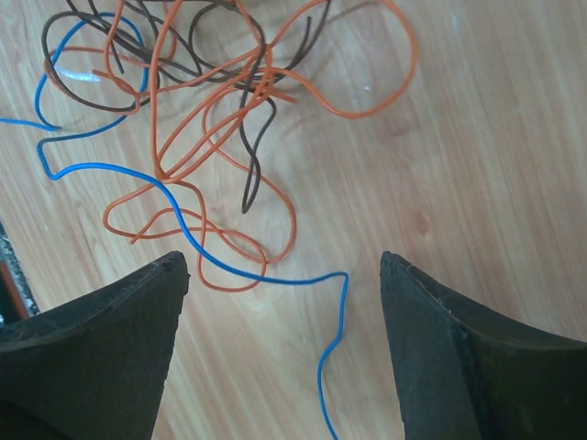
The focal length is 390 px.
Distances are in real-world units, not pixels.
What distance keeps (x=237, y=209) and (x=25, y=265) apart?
17.1 centimetres

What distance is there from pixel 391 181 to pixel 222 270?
0.10 meters

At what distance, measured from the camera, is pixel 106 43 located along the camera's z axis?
19.3 cm

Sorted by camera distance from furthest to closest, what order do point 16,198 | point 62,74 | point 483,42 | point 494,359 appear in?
point 16,198
point 62,74
point 483,42
point 494,359

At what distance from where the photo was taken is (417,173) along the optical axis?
0.17 meters

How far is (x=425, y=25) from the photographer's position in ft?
0.51

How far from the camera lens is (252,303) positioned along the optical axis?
211mm

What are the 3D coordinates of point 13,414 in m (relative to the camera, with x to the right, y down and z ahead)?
(-0.044, 0.031, 0.062)

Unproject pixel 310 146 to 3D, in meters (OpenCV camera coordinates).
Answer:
(0.008, -0.034, 0.182)

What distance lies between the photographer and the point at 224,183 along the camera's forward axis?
7.92 inches

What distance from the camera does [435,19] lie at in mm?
154

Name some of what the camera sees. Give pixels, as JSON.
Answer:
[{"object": "blue wire", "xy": [276, 281]}]

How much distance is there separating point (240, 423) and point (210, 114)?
6.98 inches

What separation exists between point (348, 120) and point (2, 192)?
235 millimetres

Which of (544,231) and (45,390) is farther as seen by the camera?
(544,231)

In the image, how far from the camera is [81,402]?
8.0 centimetres

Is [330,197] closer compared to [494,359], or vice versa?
[494,359]

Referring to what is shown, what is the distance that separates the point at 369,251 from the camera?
18.3cm
